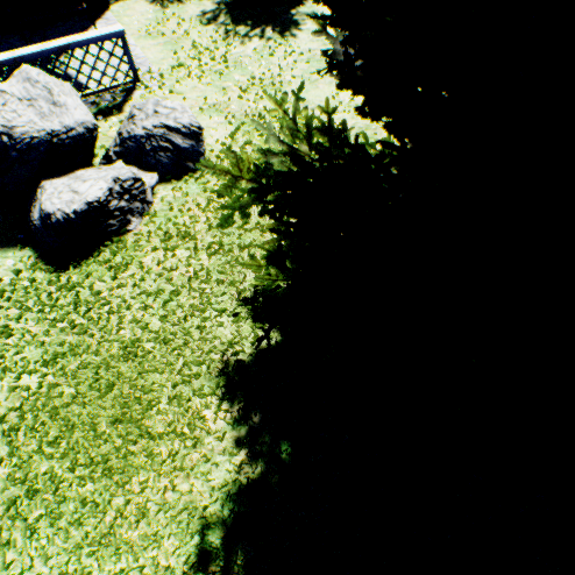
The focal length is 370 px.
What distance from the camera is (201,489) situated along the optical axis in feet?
12.5

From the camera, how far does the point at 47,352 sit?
4761 mm

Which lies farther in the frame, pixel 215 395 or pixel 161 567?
pixel 215 395

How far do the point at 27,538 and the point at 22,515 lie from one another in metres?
0.25

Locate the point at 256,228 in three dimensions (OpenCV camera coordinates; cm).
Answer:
(-49, -92, 599)

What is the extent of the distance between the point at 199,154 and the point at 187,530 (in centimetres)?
587

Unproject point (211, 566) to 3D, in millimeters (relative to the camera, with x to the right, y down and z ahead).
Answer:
(-734, 2689, 3421)

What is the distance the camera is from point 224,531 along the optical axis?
350cm

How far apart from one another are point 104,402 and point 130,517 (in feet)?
4.37

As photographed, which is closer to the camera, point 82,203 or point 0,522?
point 0,522

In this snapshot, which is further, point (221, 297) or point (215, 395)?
point (221, 297)

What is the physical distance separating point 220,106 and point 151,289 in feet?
15.5

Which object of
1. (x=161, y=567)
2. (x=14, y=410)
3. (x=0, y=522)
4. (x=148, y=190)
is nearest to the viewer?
(x=161, y=567)

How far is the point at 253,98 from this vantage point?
8.25 meters

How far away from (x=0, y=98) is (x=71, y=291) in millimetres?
3163

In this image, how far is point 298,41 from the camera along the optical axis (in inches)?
383

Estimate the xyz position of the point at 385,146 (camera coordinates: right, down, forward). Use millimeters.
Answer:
(820, -1169, 3191)

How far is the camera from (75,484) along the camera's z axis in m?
3.86

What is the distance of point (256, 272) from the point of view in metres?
5.25

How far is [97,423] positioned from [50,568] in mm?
1367

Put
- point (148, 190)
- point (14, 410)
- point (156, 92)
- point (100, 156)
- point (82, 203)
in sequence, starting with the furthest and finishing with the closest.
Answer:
point (156, 92)
point (100, 156)
point (148, 190)
point (82, 203)
point (14, 410)

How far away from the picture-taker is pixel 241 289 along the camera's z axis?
525 centimetres

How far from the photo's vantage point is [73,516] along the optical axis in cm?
368
